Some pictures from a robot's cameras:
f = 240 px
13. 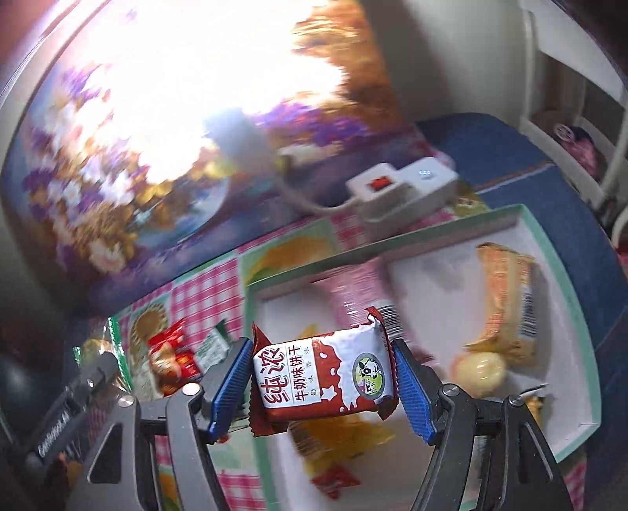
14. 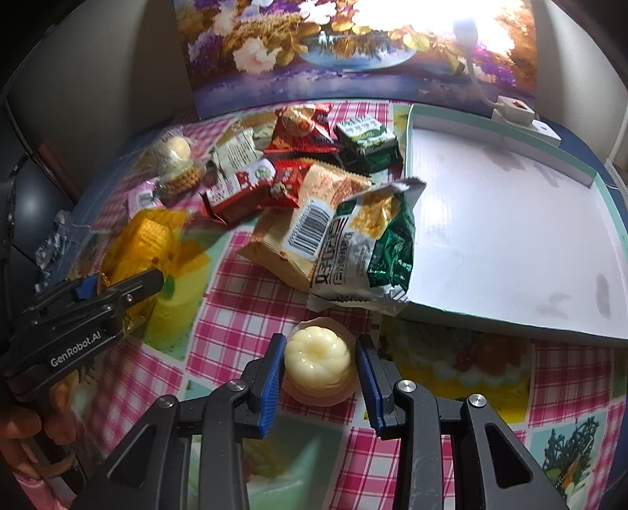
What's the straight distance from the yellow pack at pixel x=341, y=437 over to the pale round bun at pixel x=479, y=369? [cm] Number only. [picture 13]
10.2
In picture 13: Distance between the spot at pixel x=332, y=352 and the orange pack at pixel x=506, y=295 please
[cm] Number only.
14.1
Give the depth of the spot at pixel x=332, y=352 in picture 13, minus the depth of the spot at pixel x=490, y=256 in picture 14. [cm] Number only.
-4.6
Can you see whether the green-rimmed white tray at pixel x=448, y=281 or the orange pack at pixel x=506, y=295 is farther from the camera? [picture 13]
green-rimmed white tray
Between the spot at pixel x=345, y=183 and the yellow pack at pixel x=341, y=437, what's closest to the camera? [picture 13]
yellow pack at pixel x=341, y=437
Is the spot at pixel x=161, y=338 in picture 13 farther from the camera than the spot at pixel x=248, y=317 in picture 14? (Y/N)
Y
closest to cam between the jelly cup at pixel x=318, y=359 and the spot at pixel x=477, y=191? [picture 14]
jelly cup at pixel x=318, y=359
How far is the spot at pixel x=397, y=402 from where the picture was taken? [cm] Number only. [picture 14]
7.2
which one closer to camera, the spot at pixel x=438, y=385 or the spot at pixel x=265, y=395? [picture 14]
spot at pixel x=265, y=395
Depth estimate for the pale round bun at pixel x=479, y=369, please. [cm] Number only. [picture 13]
12.6
